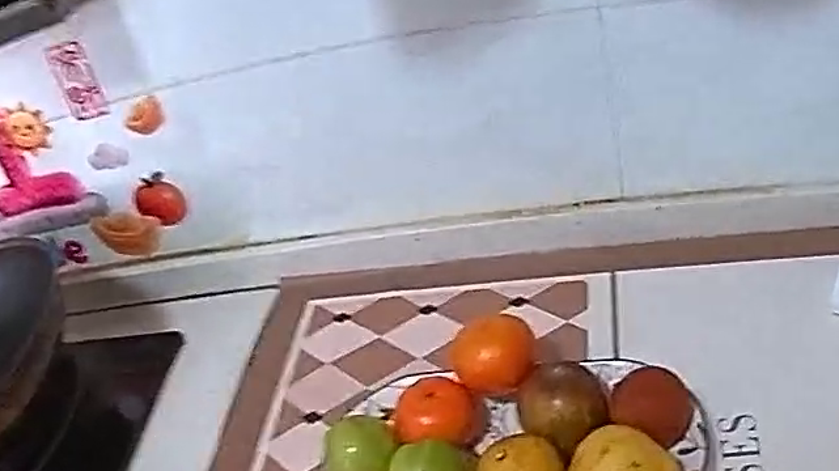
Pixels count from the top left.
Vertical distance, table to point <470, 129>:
13.5 cm
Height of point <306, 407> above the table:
0.0 cm
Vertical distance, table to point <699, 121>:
11.9 cm
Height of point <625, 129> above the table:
11.7 cm
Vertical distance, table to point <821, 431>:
0.0 cm
